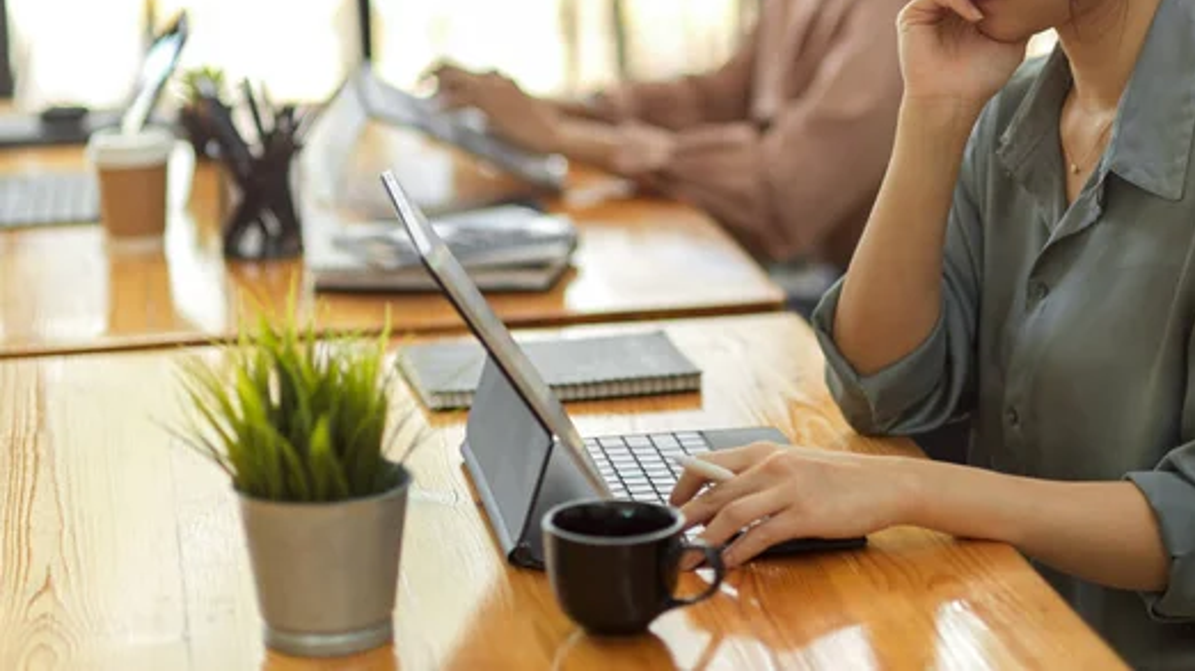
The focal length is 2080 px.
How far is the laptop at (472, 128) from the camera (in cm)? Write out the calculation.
Endpoints: (352, 83), (566, 176)
True size: about 27.5 cm
Size in pixels = sqrt((566 - 352)^2 + (176 - 83)^2) = 233 px
Distance = focal length * true size / size in pixels = 2080 * 27.5 / 233 = 245.5 cm
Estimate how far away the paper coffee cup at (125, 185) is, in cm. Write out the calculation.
Endpoints: (130, 133), (130, 240)
True size: about 11.6 cm
Size in pixels = 240 - 133 = 107 px
Distance = focal length * true size / size in pixels = 2080 * 11.6 / 107 = 225.5 cm
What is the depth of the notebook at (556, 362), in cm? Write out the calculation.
Endpoints: (405, 378), (694, 362)
True size: about 23.7 cm
Size in pixels = sqrt((694 - 405)^2 + (378 - 362)^2) = 289 px
Distance = focal length * true size / size in pixels = 2080 * 23.7 / 289 = 170.6 cm
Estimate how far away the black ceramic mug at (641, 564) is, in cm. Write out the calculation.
Endpoints: (544, 567), (725, 568)
True size: about 10.0 cm
Size in pixels = sqrt((725 - 544)^2 + (568 - 567)^2) = 181 px
Distance = focal length * true size / size in pixels = 2080 * 10.0 / 181 = 114.9 cm
